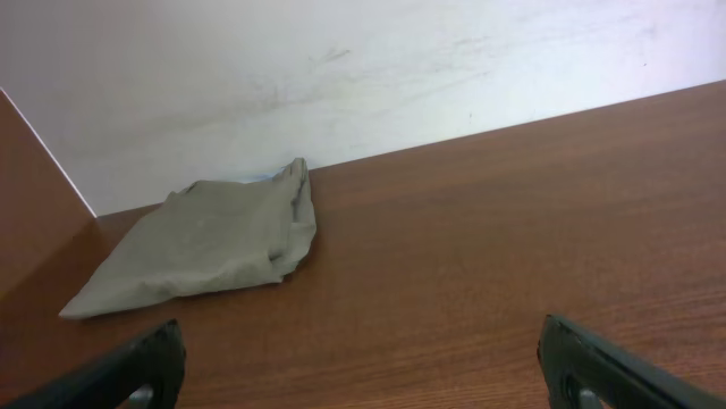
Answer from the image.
Is the grey cloth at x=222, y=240 located on the left relative to the gripper in this image? Answer: yes
What forward advance puts the fingertips level with the grey cloth? Answer: around 32.5cm
